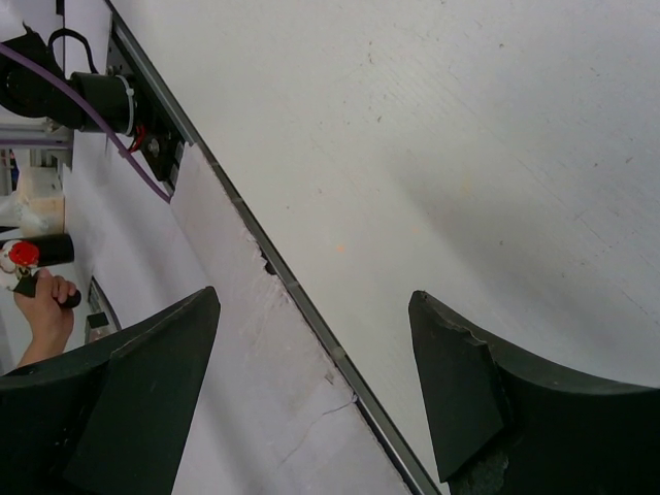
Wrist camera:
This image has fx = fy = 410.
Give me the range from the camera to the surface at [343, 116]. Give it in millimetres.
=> Depth: 244 mm.
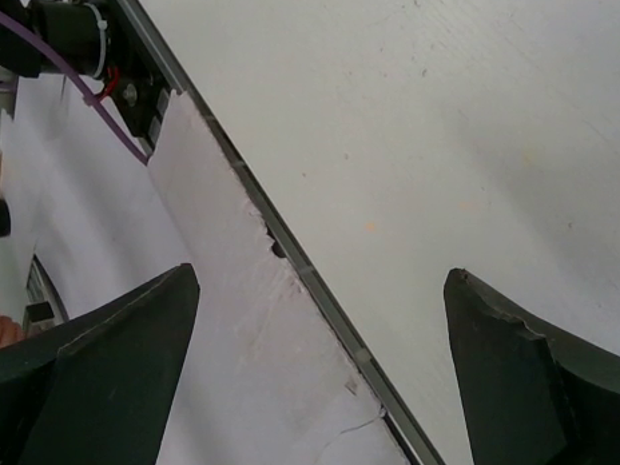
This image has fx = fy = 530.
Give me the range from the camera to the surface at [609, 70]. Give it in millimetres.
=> Depth: 178 mm.
